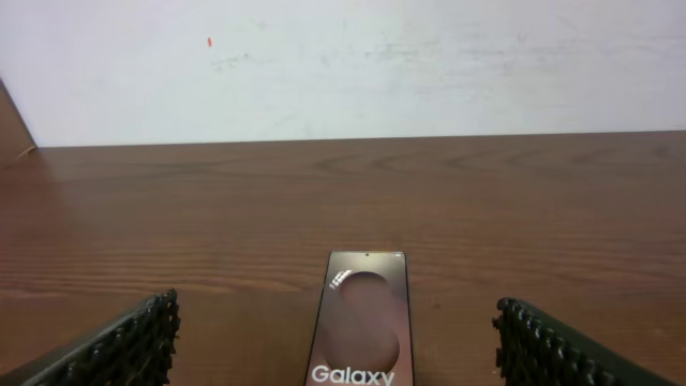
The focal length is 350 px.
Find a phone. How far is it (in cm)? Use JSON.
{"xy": [360, 352], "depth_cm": 25.6}
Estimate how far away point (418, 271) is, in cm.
33.7
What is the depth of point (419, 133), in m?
0.617
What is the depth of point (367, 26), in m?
0.524
